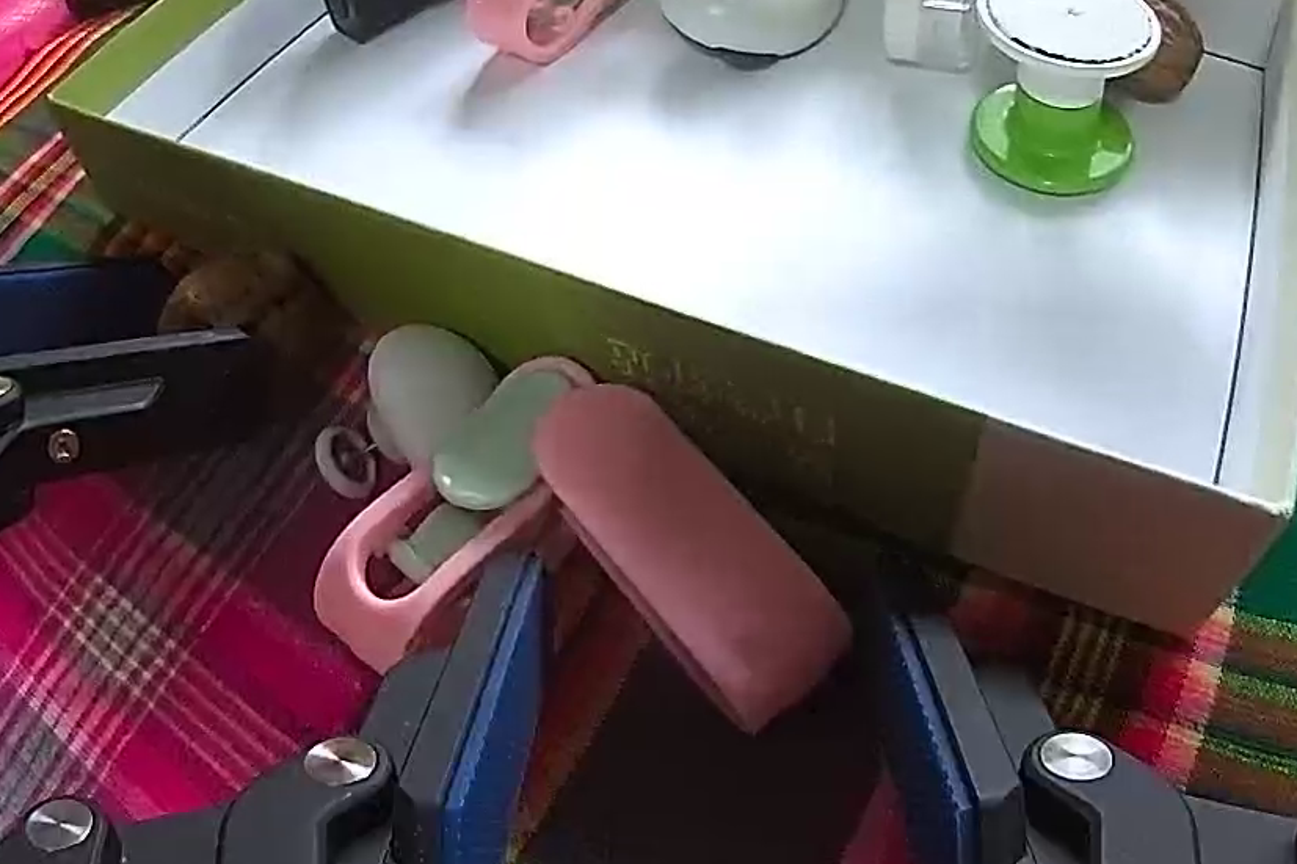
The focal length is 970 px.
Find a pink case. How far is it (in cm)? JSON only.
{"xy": [733, 601], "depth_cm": 11.0}
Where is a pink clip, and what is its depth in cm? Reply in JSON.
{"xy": [532, 7], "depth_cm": 20.4}
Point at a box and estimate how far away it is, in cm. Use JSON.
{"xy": [1064, 395], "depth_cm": 14.4}
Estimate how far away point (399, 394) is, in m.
0.132
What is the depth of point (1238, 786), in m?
0.103
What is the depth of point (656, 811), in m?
0.114
